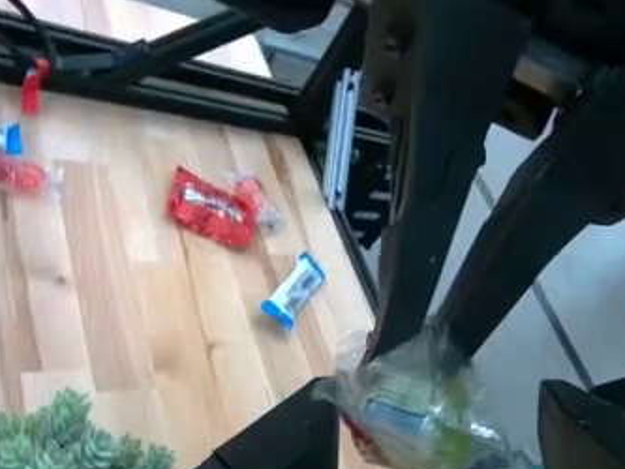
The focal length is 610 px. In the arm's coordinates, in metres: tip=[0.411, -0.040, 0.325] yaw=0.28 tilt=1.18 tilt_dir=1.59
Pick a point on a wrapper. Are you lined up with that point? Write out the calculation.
Wrapper: at (419, 415)
Going straight down, the gripper lands at: (442, 404)
Gap right in the picture ~ -0.003 m
Gap up in the picture ~ -0.002 m
Picture right, in the arm's axes = (cos(yaw), sin(yaw)) = (cos(0.28), sin(0.28)) = (0.961, 0.276)
Picture up, in the arm's axes = (-sin(yaw), cos(yaw)) = (-0.276, 0.961)
Move = gap right * picture right + gap up * picture up = -0.003 * (0.961, 0.276) + (-0.002) * (-0.276, 0.961) = (-0.002, -0.003) m
Target = tip + move = (0.411, -0.040) + (-0.002, -0.003) = (0.409, -0.043) m
Length of the move = sqrt((-0.002)**2 + (-0.003)**2) = 0.004 m
Lined up (within 0.02 m)? 0.004 < 0.02, so yes
